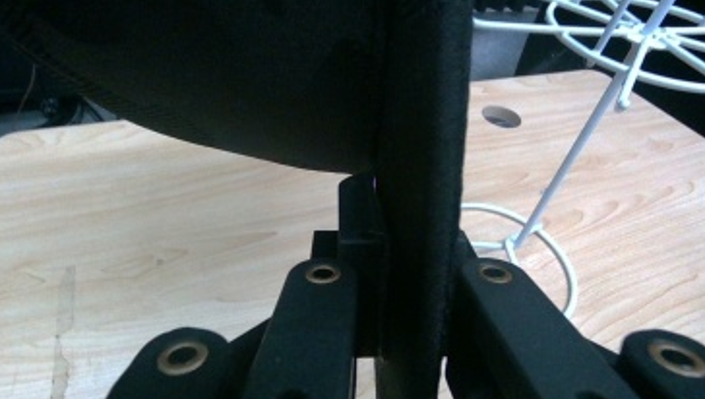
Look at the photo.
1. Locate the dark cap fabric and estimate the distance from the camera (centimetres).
(x=419, y=155), 6.6 centimetres
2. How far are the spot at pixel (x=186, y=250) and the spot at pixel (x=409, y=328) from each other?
28.2 centimetres
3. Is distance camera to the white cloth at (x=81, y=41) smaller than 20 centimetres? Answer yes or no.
I can't find the white cloth in this picture.
